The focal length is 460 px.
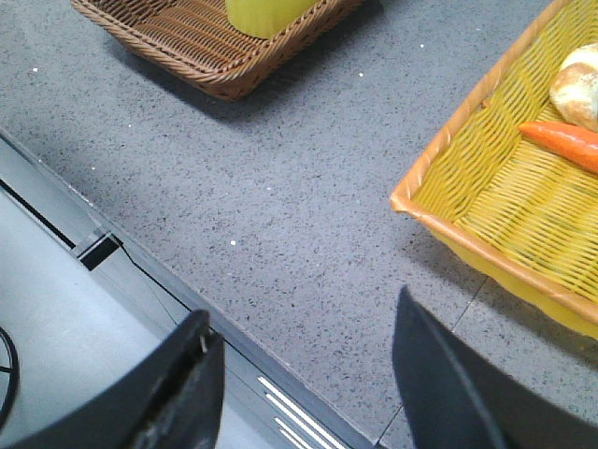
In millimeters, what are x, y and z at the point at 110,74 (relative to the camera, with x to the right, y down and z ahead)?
(-206, -155, 515)

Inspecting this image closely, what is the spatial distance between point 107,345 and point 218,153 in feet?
3.044

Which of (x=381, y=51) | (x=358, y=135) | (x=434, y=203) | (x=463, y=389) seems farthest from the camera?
(x=381, y=51)

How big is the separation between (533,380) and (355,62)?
35.4 cm

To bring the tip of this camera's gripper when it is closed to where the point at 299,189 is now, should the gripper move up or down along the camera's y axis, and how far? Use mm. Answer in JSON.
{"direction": "up", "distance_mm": 54}

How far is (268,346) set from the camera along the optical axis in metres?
0.331

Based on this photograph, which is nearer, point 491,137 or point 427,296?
point 427,296

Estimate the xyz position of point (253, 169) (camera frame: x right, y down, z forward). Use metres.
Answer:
(-0.039, -0.041, 0.427)

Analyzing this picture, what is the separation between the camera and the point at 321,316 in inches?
13.46

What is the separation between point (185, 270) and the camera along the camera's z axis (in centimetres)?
36.9

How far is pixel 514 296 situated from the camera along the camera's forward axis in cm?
34.5

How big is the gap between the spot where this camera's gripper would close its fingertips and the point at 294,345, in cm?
22.3

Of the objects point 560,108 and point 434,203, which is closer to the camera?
point 434,203

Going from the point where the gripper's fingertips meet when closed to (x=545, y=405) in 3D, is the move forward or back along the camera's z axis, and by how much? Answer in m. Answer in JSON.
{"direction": "back", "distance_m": 0.047}

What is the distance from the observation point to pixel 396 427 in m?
0.297

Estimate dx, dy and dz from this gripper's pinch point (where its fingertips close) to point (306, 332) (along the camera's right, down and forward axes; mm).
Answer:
(4, 55, 219)

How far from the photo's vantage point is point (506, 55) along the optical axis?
0.409 m

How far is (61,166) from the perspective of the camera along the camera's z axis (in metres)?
0.439

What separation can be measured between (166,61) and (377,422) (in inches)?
13.54

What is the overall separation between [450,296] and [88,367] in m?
1.067

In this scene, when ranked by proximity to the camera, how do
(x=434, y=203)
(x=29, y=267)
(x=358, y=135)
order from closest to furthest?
1. (x=434, y=203)
2. (x=358, y=135)
3. (x=29, y=267)

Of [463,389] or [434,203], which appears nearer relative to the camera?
[463,389]

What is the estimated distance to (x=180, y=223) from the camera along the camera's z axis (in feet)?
1.300

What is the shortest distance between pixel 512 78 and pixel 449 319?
221mm

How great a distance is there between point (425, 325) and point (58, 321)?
4.363ft

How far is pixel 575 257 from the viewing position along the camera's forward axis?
347 millimetres

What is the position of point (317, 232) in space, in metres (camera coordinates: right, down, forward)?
(0.018, 0.016, 0.385)
